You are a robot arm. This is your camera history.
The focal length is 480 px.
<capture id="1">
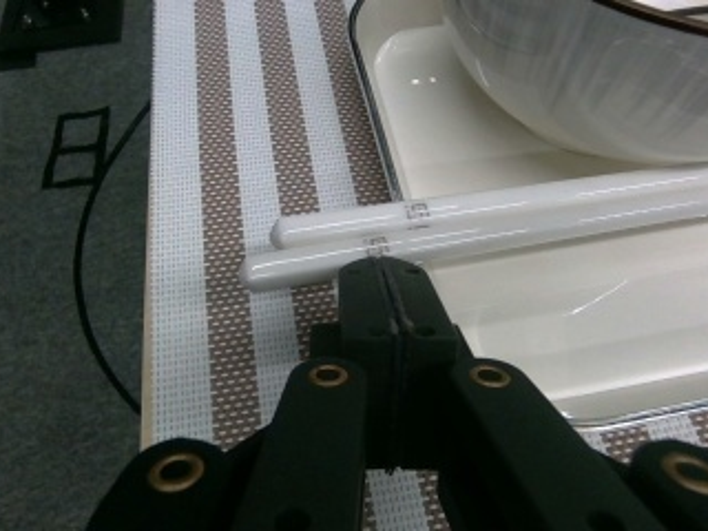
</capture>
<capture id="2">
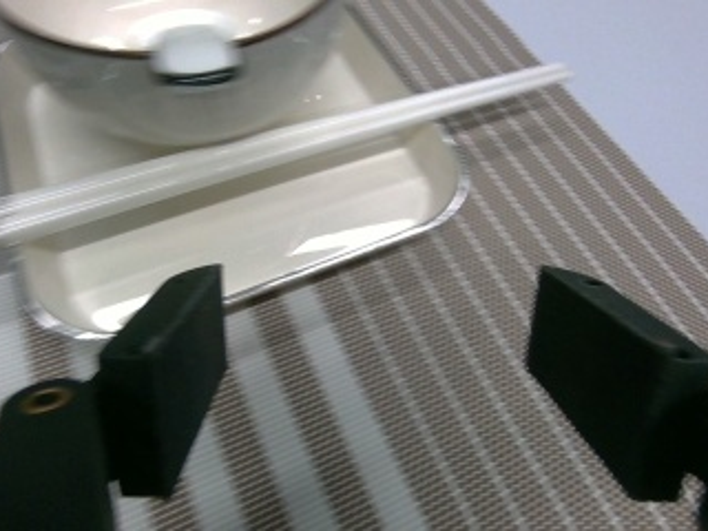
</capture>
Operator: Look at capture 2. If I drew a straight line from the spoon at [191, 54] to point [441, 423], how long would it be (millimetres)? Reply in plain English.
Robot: 122 millimetres or so.
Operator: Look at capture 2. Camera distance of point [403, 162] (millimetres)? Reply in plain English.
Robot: It's 197 millimetres away.
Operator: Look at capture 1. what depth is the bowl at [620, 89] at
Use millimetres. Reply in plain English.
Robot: Roughly 96 millimetres.
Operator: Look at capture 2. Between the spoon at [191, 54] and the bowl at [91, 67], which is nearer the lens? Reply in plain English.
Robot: the spoon
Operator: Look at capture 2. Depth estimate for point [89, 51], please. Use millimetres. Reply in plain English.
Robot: Around 119 millimetres.
